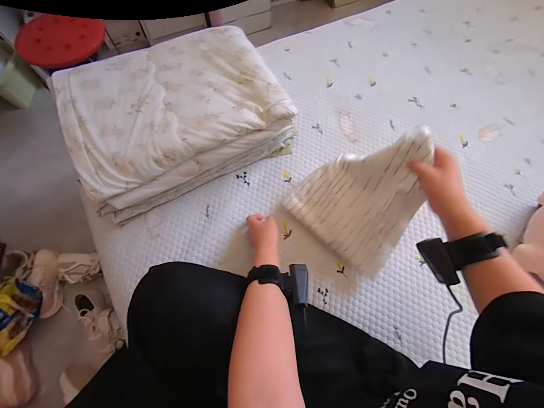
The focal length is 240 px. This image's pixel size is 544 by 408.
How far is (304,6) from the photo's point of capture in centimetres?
154.9

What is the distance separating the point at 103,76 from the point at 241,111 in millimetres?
307

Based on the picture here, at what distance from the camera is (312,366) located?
14.73 inches

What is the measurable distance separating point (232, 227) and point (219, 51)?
15.39 inches

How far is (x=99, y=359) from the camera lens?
2.685 feet

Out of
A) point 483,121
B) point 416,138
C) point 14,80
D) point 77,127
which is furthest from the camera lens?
point 14,80

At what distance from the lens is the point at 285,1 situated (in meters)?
1.549

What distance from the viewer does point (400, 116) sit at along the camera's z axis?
0.686m

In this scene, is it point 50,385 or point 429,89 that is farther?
point 50,385

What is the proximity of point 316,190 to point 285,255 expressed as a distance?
0.530 feet

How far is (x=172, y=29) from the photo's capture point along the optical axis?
52.80 inches

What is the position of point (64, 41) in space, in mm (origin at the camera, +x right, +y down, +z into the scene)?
(-735, -574, 867)

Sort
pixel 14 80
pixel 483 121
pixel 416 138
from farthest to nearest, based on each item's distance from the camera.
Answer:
pixel 14 80
pixel 483 121
pixel 416 138

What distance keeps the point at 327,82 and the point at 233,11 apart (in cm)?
100.6

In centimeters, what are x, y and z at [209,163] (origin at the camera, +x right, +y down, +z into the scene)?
(-13.5, -8.7, 52.6)

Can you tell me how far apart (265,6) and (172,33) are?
0.542m

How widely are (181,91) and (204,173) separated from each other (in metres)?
0.178

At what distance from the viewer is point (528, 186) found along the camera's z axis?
61.3 cm

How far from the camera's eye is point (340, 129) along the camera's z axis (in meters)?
0.676

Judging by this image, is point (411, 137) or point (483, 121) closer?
point (411, 137)

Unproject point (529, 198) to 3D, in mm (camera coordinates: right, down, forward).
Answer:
(626, -14, 595)

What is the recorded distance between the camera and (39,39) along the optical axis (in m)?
0.853
